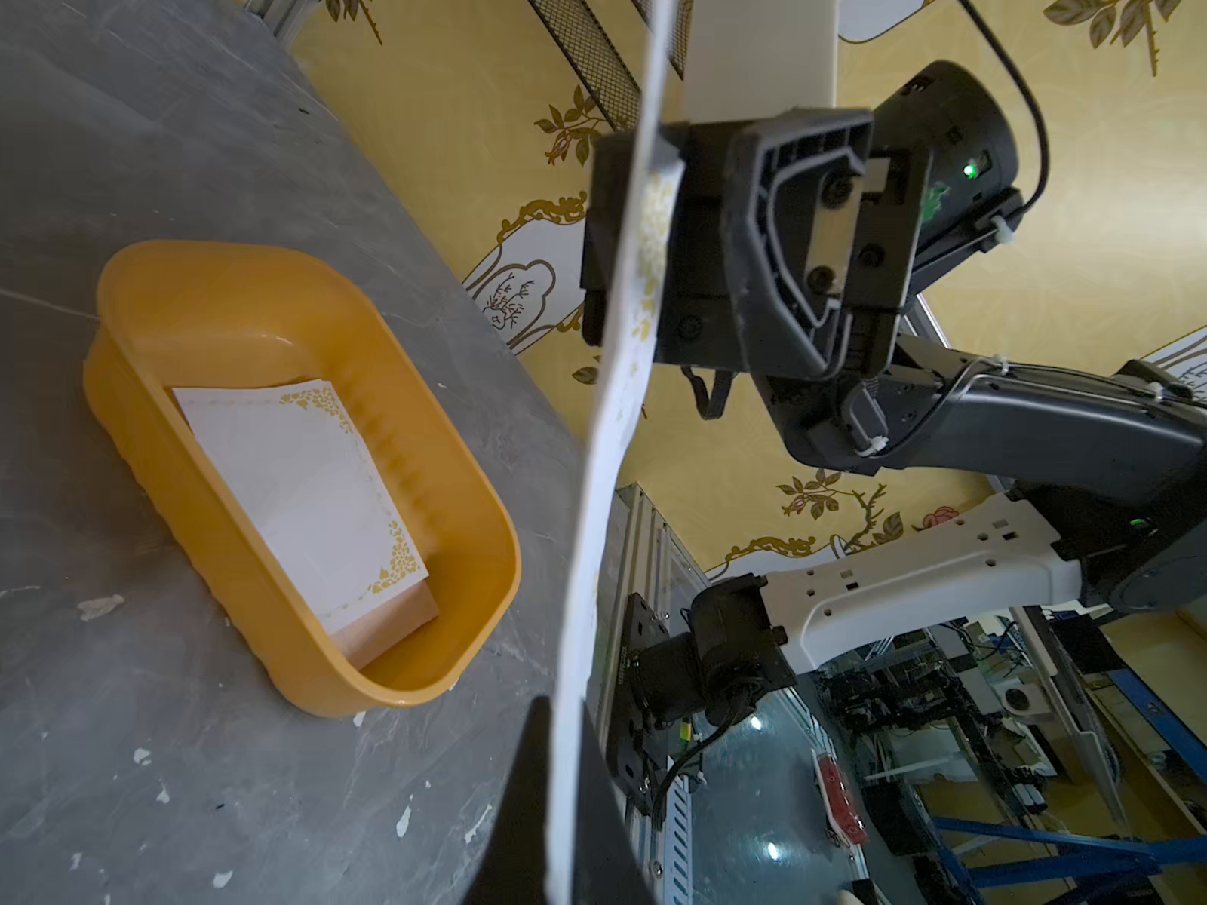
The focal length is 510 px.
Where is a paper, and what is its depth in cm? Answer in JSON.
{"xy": [281, 441], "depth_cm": 29.6}
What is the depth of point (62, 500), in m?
0.214
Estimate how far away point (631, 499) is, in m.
0.709
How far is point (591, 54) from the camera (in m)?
0.535
